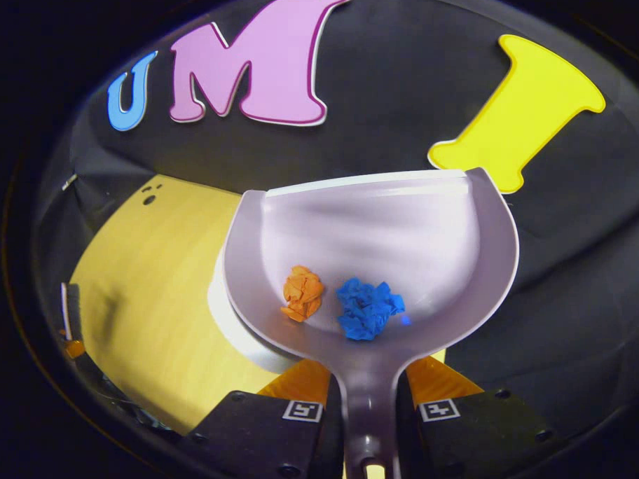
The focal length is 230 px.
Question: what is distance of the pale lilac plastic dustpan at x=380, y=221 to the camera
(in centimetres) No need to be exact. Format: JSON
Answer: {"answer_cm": 15}

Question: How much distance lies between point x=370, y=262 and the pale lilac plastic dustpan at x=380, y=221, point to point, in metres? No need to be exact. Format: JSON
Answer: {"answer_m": 0.03}

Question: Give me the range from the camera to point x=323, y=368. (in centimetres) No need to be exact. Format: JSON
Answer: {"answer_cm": 10}

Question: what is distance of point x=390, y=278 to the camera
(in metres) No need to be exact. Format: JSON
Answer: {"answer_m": 0.14}

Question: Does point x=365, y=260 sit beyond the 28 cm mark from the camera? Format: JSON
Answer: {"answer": false}

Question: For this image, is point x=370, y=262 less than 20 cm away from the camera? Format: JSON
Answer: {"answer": true}

